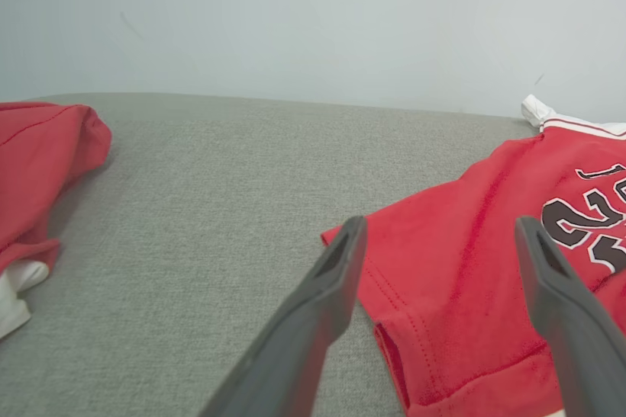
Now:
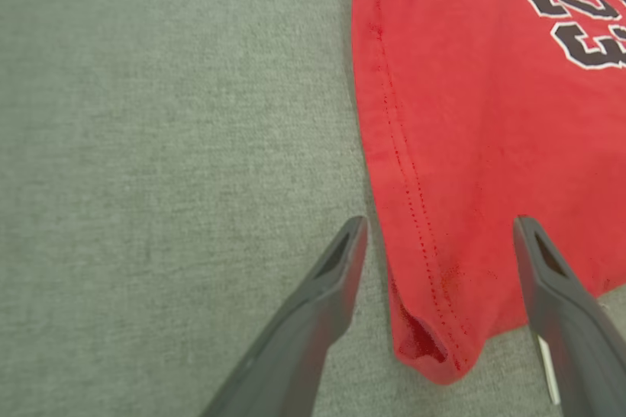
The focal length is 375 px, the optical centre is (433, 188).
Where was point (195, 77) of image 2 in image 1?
hidden
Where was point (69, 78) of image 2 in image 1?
[222, 294]
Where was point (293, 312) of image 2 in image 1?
on the gripper
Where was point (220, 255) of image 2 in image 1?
out of view
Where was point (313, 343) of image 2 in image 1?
on the gripper
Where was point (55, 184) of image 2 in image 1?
[202, 382]
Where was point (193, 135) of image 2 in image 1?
hidden
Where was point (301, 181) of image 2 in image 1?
[375, 388]
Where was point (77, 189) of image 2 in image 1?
[216, 388]
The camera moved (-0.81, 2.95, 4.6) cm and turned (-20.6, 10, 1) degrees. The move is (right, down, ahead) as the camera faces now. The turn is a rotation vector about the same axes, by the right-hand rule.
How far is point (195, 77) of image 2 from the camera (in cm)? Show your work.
Match in image 1: hidden, so can't triangulate
Depth ≈ 14.1 cm
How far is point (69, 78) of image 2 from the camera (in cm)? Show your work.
Match in image 1: (222, 294)
Lens distortion: too large to triangulate
Depth ≈ 12.7 cm
